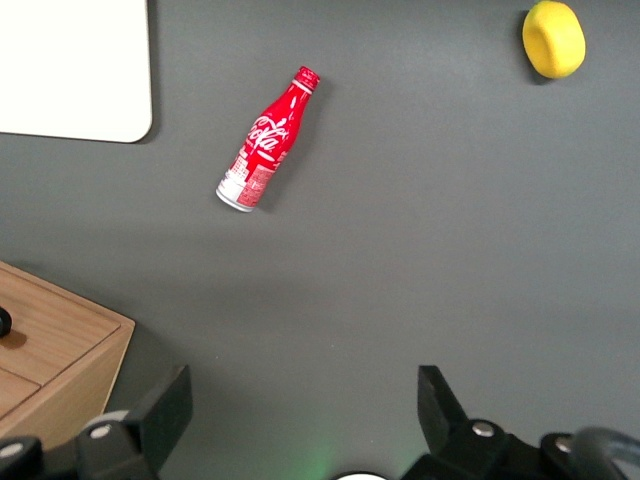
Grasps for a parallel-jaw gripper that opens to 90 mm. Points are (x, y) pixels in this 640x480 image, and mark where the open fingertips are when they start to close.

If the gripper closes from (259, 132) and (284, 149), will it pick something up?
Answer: No

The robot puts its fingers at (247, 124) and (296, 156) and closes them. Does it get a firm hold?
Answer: Yes

